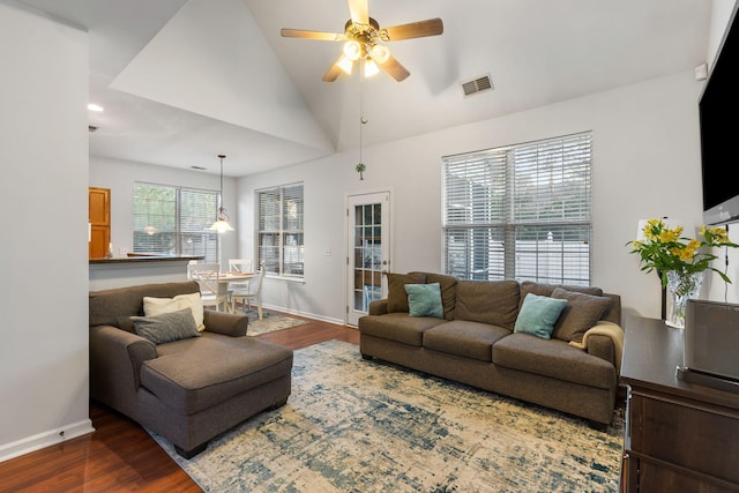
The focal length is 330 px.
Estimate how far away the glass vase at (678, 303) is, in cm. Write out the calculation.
Edges: (685, 275), (682, 328)
Actual span ≈ 27.7 cm
Apparent span = √((685 - 682)² + (328 - 275)²) = 53 px
Distance from the camera = focal length × actual span / apparent span = 330 × 27.7 / 53 = 172.5 cm
